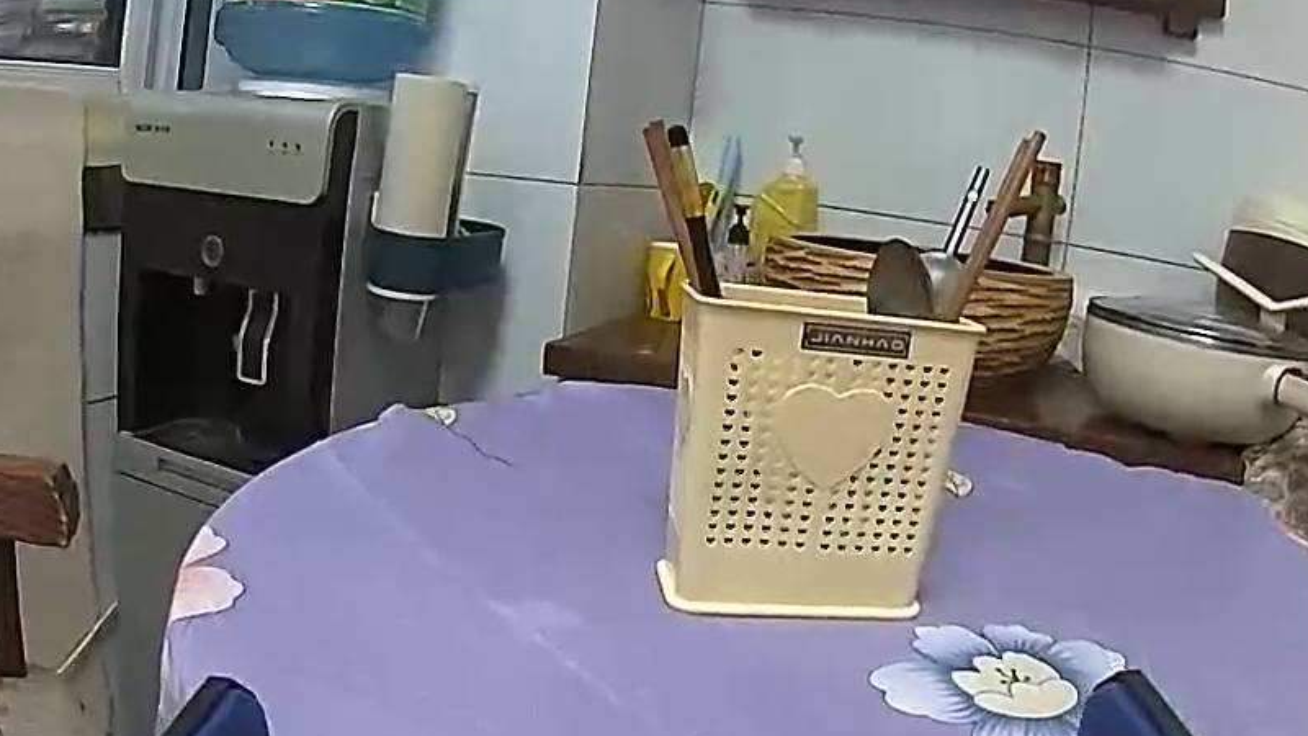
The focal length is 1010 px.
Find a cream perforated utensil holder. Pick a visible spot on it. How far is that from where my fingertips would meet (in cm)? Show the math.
Where the fingertips would meet: pixel (669, 651), depth ≈ 13.1 cm
Cream perforated utensil holder: pixel (819, 412), depth ≈ 46.8 cm
Ahead = object depth - fingertip depth = 46.8 - 13.1 = 33.7 cm
Right of the fingertips ≈ 7.0 cm
Down from the fingertips ≈ -2.4 cm
Total distance = √(ahead² + right² + down²) = √(33.7² + 7.0² + (-2.4)²) = 34.5 cm
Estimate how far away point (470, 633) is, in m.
0.43
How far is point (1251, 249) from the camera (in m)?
1.15
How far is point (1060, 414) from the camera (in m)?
1.05
